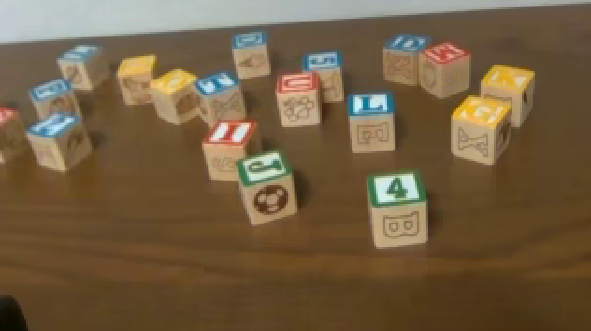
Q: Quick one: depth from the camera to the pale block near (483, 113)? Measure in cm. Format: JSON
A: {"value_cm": 39.0}
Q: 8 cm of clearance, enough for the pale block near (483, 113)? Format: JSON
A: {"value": true}
